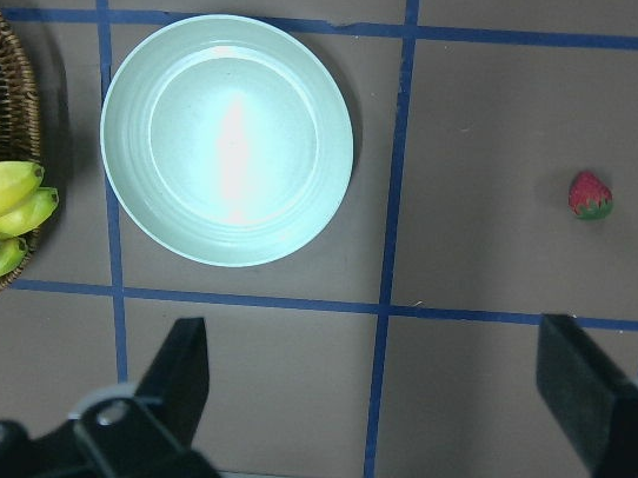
the plate seen at x=226, y=145 left-right relation to gripper: Left
the plate seen at x=226, y=145 forward separation from fingertips along the gripper's axis: 298 mm
